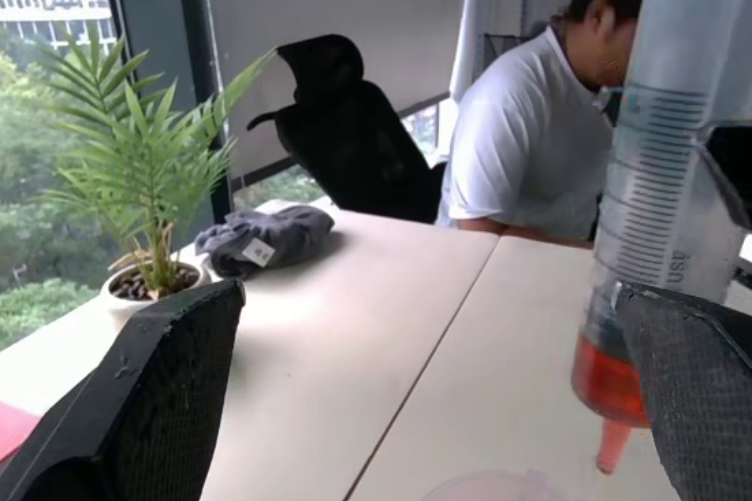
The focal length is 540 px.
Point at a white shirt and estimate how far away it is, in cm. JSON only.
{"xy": [531, 143], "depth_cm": 94.8}
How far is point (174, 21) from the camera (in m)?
0.948
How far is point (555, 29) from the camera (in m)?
0.987
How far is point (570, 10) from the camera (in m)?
0.937
